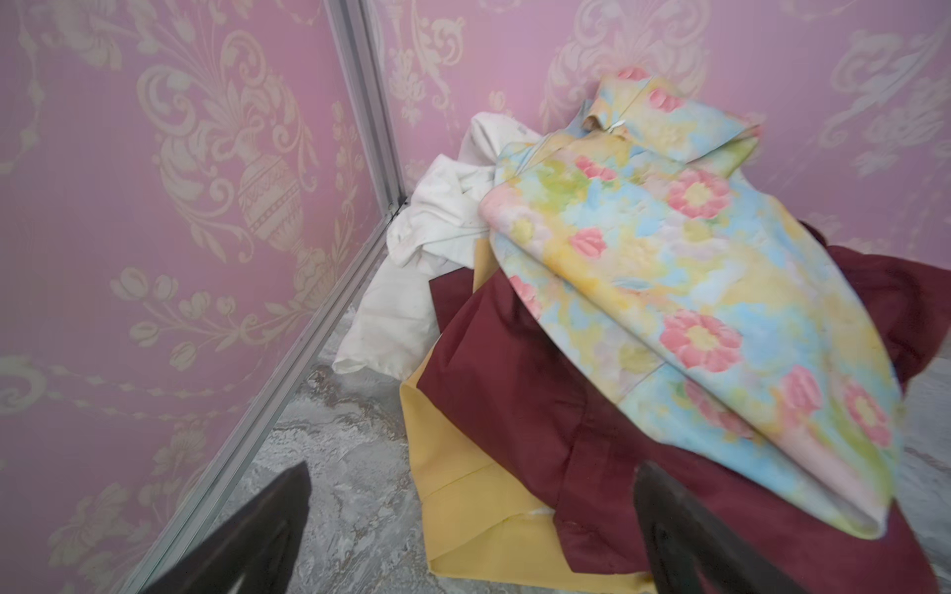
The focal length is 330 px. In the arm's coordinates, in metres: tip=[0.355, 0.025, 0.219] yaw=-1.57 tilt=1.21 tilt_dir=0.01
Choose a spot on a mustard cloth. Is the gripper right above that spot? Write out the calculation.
Mustard cloth: pixel (490, 537)
Where the gripper would land: (473, 567)
Error right in the picture ≈ 0.013 m
Error up in the picture ≈ 0.017 m
Picture right, in the arm's axes = (cos(yaw), sin(yaw)) = (cos(-1.57), sin(-1.57)) = (0.001, -1.000)
Picture up, in the arm's axes = (-sin(yaw), cos(yaw)) = (1.000, 0.001)
Move = error right * picture right + error up * picture up = 0.013 * (0.001, -1.000) + 0.017 * (1.000, 0.001) = (0.017, -0.013) m
New position = tip + move = (0.355, 0.025) + (0.017, -0.013) = (0.372, 0.012) m
Distance to move = sqrt(0.017^2 + (-0.013)^2) = 0.021 m
Lined up (within 0.02 m)? 0.021 >= 0.02, so no
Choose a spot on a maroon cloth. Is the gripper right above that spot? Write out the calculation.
Maroon cloth: pixel (500, 380)
Where the gripper would land: (473, 567)
Error right in the picture ≈ 0.021 m
Error up in the picture ≈ 0.094 m
Picture right, in the arm's axes = (cos(yaw), sin(yaw)) = (cos(-1.57), sin(-1.57)) = (0.001, -1.000)
Picture up, in the arm's axes = (-sin(yaw), cos(yaw)) = (1.000, 0.001)
Move = error right * picture right + error up * picture up = 0.021 * (0.001, -1.000) + 0.094 * (1.000, 0.001) = (0.094, -0.021) m
New position = tip + move = (0.355, 0.025) + (0.094, -0.021) = (0.449, 0.004) m
Distance to move = sqrt(0.094^2 + (-0.021)^2) = 0.096 m
Lined up (within 0.02 m)? 0.096 >= 0.02, so no
